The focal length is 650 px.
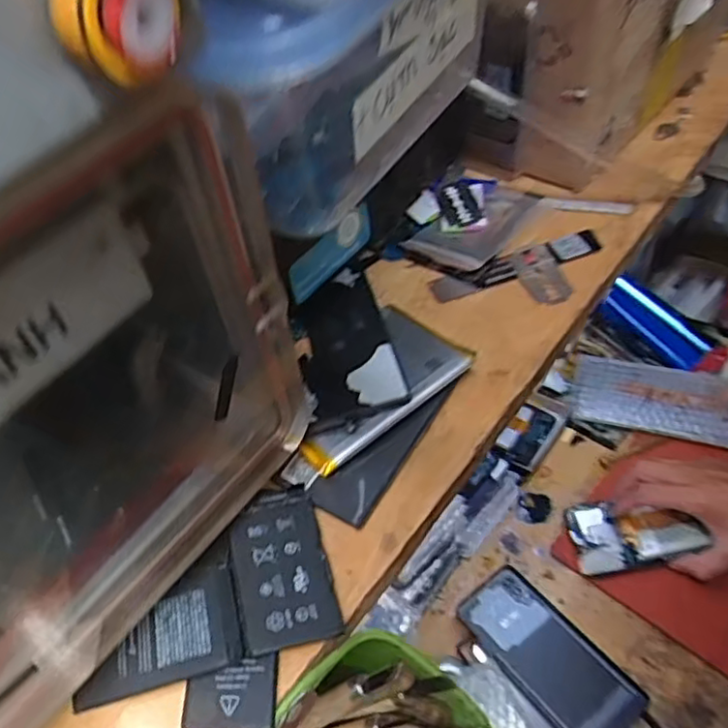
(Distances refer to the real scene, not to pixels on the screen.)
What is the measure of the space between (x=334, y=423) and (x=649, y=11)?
263mm

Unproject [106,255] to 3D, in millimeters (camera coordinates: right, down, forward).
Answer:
(-74, -31, 182)

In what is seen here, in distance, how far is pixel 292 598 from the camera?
246 millimetres

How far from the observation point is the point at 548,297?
1.151 ft

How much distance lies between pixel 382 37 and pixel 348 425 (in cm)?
15.2

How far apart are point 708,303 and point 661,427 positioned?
0.324m

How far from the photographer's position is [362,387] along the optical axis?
0.984ft

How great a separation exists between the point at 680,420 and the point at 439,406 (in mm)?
503

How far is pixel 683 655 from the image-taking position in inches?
22.91

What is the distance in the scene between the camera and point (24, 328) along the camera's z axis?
0.555ft

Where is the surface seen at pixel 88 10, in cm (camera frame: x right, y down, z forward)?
(-5.1, -6.5, 12.0)

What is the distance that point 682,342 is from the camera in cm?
76.2

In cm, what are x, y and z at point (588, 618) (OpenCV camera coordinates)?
(20.9, 24.0, 61.6)

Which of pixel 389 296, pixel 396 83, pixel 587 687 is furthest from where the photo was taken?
pixel 587 687

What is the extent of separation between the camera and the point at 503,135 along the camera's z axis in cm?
39.5

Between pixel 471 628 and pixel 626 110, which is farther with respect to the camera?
pixel 471 628

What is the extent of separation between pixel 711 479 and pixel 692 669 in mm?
166

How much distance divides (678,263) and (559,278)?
0.716 m

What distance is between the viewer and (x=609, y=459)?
0.704 metres

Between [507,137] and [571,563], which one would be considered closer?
[507,137]

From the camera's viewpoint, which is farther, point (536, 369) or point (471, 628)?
point (471, 628)

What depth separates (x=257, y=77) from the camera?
0.626 feet

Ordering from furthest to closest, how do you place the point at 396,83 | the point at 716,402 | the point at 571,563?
the point at 716,402, the point at 571,563, the point at 396,83
